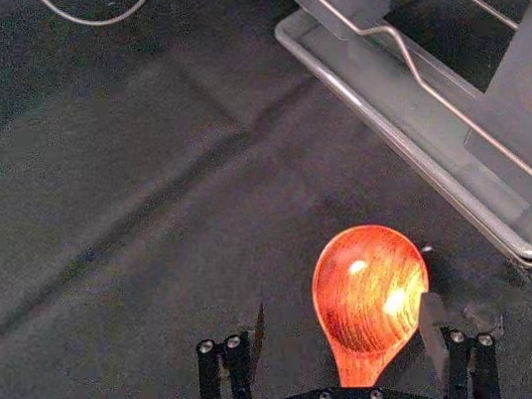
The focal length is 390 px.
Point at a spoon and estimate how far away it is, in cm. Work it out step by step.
Location: (371, 274)
Edge pixels: (350, 228), (393, 356)
Apparent size = √((393 − 350)² + (356 − 228)²) = 135 px
Real size ≈ 6.8 cm
Depth = focal length × real size ÷ apparent size = 390 × 6.8 ÷ 135 = 19.6 cm
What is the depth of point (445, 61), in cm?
28.9
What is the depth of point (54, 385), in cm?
22.7
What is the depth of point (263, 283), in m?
0.240
